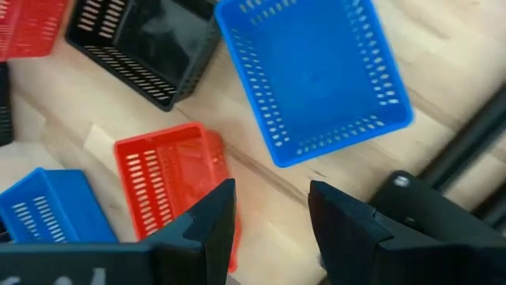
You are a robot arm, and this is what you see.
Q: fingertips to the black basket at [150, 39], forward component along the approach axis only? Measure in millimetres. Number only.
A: 241
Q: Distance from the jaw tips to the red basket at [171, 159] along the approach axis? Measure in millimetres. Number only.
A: 202
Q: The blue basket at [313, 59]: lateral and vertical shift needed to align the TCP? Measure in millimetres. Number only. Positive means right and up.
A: (51, 46)
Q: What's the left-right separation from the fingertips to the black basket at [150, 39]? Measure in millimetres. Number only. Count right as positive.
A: -136
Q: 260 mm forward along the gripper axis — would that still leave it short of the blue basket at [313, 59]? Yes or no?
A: No.
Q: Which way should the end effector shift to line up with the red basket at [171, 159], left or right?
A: left
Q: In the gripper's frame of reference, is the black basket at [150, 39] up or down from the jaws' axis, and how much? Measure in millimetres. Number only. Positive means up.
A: 68
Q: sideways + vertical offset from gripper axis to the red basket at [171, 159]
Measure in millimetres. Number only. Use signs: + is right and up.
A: (-114, -75)
